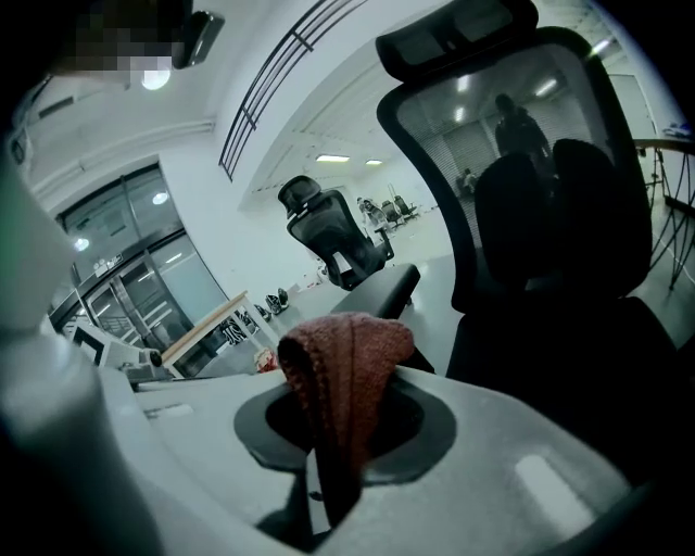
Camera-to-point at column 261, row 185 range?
From where the picture was taken, the point at column 261, row 185 is about 2845 mm away.
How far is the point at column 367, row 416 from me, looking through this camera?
The range from the camera to the point at column 367, row 416 is 78 mm.
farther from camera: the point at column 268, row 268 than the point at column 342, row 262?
yep
